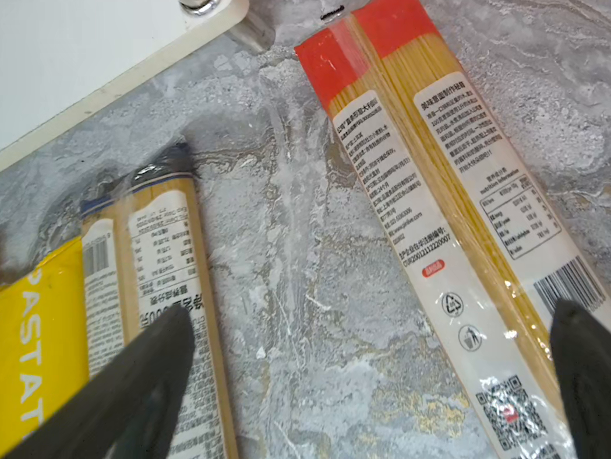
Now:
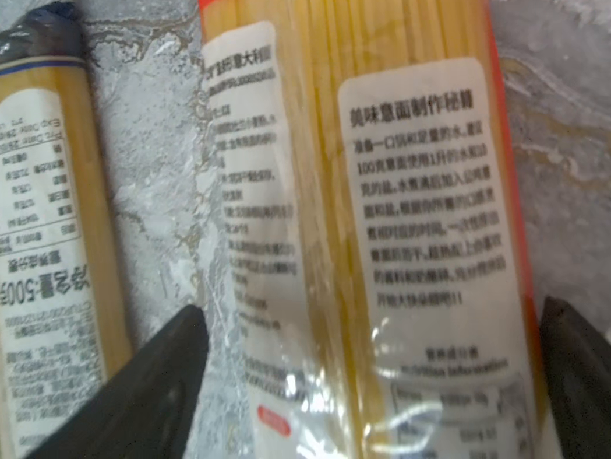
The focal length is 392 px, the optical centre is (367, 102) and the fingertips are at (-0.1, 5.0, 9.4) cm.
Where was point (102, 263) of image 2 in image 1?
[207, 296]
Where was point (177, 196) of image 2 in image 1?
[254, 247]
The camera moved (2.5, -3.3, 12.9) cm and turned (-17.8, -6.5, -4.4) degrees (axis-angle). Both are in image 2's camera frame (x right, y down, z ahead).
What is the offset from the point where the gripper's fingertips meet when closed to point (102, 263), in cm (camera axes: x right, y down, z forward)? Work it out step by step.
Same point in image 1: (207, 296)
Lens distortion: small
Corrected for the turn = (207, 296) rotated by (17.8, 6.5, 4.4) degrees = (260, 147)
Parallax in x = 260 − 102 = 158 px
Pixels from centre = 260 − 367 = -107 px
Depth = (focal length × move right − pixels from centre × move ahead) ÷ parallax = (392 × 2.5 − (-107) × 12.9) ÷ 158 = (980 − (-1380.3)) ÷ 158 = 2360.3 ÷ 158 = 14.9 cm
Right of the camera ≈ -10.1 cm
Down from the camera ≈ 5.8 cm
From the fingertips = (right, down, depth) − fingertips = (-10.1, 5.8, 14.9) − (-0.1, 5.0, 9.4) = (-10.0, 0.8, 5.5) cm
Would closing now pinch that exact spot? no
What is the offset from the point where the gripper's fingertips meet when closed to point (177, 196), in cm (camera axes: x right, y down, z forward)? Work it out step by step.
Same point in image 1: (254, 247)
Lens distortion: small
Corrected for the turn = (254, 247) rotated by (17.8, 6.5, 4.4) degrees = (301, 111)
Parallax in x = 301 − 177 = 124 px
Pixels from centre = 301 − 367 = -66 px
Depth = (focal length × move right − pixels from centre × move ahead) ÷ parallax = (392 × 2.5 − (-66) × 12.9) ÷ 124 = (980 − (-851.4)) ÷ 124 = 1831.4 ÷ 124 = 14.8 cm
Right of the camera ≈ -7.2 cm
Down from the camera ≈ 3.3 cm
From the fingertips = (right, down, depth) − fingertips = (-7.2, 3.3, 14.8) − (-0.1, 5.0, 9.4) = (-7.1, -1.7, 5.4) cm
Would closing now pinch that exact spot? no
